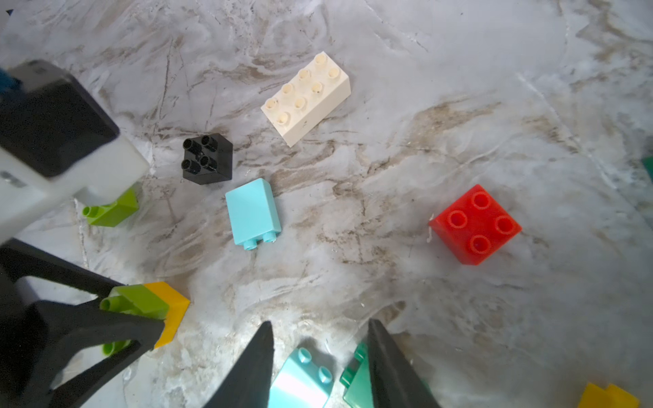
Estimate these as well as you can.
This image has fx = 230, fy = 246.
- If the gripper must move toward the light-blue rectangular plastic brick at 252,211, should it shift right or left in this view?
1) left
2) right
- 1
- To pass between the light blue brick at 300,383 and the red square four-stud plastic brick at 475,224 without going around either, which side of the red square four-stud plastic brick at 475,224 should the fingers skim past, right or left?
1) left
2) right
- 1
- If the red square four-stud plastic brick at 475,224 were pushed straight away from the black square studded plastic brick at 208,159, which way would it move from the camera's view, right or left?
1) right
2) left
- 1
